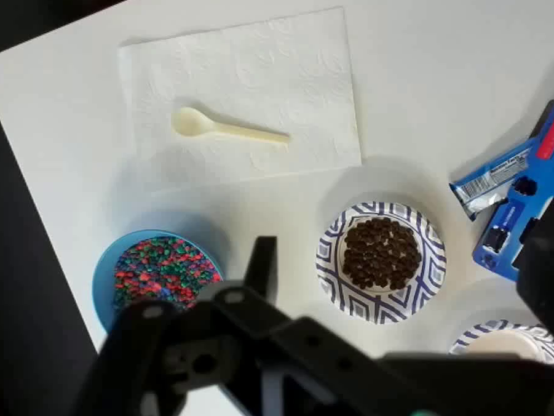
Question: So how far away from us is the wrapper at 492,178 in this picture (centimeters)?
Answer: 49.1cm.

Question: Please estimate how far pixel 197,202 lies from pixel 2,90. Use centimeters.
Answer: 29.5cm.

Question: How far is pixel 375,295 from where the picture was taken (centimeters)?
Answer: 55.7cm.

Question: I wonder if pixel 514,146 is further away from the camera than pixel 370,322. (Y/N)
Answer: N.

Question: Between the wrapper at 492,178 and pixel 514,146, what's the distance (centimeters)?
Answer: 4.5cm.

